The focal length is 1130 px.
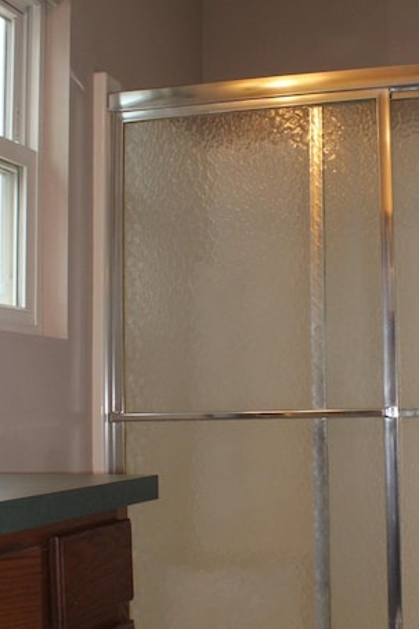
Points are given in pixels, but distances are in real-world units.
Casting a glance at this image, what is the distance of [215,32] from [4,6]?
4.42 ft

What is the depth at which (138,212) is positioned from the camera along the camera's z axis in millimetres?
3129

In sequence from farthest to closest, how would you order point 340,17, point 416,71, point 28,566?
point 340,17, point 416,71, point 28,566

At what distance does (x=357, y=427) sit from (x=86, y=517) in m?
1.20

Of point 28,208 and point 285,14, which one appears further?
point 285,14

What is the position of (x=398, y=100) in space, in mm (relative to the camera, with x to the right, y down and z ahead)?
(485, -548, 2871)

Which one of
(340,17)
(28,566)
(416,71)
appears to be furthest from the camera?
(340,17)

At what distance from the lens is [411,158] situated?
9.35 ft

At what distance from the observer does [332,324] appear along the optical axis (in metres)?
2.90

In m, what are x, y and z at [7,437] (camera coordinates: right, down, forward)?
(-0.46, 0.28, 2.61)

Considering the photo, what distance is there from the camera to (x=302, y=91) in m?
2.95

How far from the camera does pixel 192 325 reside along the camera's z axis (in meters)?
3.04

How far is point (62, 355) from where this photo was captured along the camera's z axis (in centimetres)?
290

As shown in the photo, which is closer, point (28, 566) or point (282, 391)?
point (28, 566)

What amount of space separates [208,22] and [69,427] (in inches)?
71.1

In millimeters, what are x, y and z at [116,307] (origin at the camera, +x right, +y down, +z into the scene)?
(-251, -18, 3107)

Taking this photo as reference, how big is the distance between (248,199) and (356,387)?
1.90 feet

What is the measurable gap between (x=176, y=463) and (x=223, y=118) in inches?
36.9

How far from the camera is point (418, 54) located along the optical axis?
3821mm

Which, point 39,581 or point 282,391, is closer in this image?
point 39,581

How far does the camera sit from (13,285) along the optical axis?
2.85 m

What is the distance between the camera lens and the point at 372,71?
2.89 metres

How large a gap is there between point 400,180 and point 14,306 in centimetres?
102
